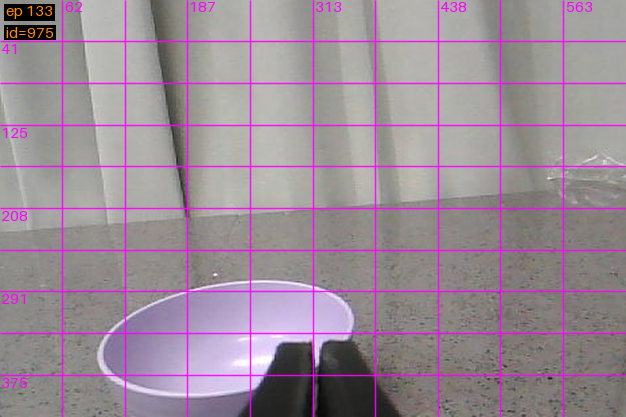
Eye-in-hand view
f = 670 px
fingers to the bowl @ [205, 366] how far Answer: 28.6 cm
